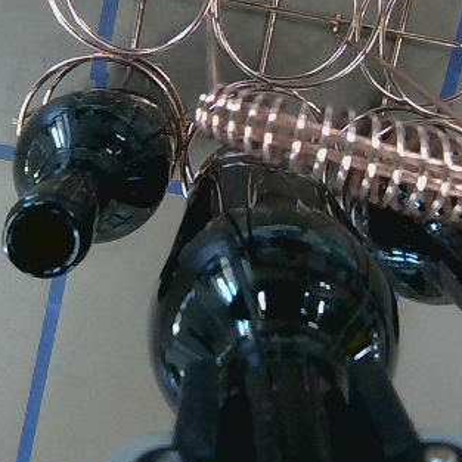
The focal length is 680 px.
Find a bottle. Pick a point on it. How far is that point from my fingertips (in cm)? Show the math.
Where the fingertips would meet: at (283, 404), depth: about 16.0 cm
Bottle: at (92, 163), depth: about 27.4 cm
Ahead = object depth - fingertip depth = 27.4 - 16.0 = 11.4 cm
Right of the fingertips: about -6.9 cm
Down from the fingertips: about -5.4 cm
Total distance = sqrt(ahead^2 + right^2 + down^2) = sqrt(11.4^2 + (-6.9)^2 + (-5.4)^2) = 14.4 cm
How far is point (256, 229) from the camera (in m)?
0.19
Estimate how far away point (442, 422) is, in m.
0.52
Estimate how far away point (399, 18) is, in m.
0.46
